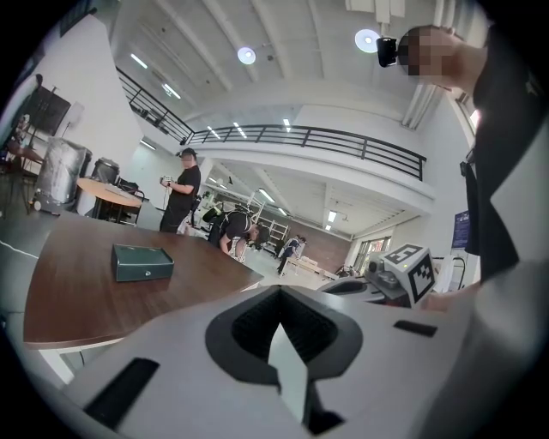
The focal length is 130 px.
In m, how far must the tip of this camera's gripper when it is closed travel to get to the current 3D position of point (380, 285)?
0.171

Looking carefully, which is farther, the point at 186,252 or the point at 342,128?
the point at 342,128

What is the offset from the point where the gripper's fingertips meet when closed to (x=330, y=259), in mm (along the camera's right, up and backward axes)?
(2465, -1717, -5453)

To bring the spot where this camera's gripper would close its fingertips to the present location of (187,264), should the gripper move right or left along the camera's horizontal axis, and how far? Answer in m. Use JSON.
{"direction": "left", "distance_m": 0.524}

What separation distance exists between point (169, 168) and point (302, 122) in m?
5.853

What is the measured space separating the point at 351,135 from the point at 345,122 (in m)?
0.534

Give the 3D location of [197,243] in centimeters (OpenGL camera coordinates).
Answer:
(-70.7, -20.0, -105.0)

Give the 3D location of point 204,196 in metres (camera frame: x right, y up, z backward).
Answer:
(-1.913, 0.641, -3.158)

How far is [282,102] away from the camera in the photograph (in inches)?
128.41

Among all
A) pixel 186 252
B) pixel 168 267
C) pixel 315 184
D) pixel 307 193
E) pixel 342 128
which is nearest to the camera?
pixel 168 267

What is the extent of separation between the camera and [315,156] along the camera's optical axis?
2125mm

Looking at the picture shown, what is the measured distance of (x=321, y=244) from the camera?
5787 millimetres

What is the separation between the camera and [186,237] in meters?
1.042

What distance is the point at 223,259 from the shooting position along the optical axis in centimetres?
98.4

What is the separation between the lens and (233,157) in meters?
2.829

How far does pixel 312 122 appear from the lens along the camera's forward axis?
263.9cm

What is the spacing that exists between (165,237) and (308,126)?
3395mm

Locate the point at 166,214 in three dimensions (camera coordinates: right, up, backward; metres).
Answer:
(-1.598, 0.088, -1.559)

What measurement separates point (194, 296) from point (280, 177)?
355.5 cm

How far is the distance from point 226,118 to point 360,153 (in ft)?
20.871

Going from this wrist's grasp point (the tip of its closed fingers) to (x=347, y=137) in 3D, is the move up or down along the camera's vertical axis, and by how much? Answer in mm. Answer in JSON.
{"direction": "up", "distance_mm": 1829}

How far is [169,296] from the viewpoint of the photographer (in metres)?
0.364

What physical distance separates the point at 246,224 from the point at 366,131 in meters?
3.140

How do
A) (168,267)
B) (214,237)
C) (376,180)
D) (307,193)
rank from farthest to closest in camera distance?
(307,193)
(376,180)
(214,237)
(168,267)

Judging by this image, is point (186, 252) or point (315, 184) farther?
point (315, 184)

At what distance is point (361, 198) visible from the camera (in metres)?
2.687

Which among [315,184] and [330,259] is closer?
[315,184]
